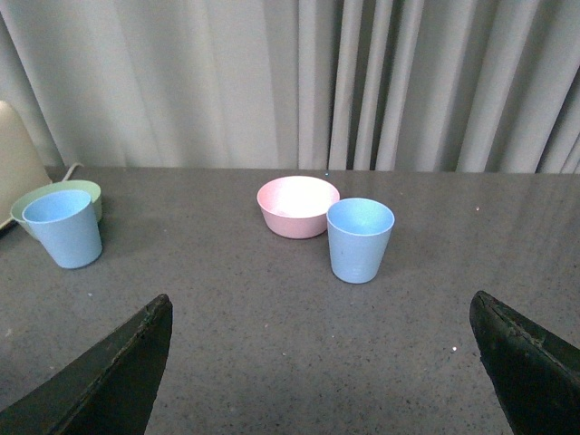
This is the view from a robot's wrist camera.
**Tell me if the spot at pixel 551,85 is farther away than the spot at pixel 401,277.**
Yes

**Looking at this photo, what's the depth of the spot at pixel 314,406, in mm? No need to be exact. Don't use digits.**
Three hundred nine millimetres

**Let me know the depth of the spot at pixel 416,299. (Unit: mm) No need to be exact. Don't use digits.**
Four hundred nine millimetres

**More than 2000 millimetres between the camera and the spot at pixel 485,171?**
No

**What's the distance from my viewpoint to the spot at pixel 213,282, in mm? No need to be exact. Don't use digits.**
Four hundred thirty-eight millimetres

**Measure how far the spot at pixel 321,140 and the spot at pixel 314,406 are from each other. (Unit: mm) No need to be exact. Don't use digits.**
Four hundred sixty-eight millimetres

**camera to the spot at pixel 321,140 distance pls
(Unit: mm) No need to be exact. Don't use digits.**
Six hundred fifty-nine millimetres

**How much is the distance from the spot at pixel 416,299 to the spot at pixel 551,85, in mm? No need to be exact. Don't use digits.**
Four hundred forty millimetres

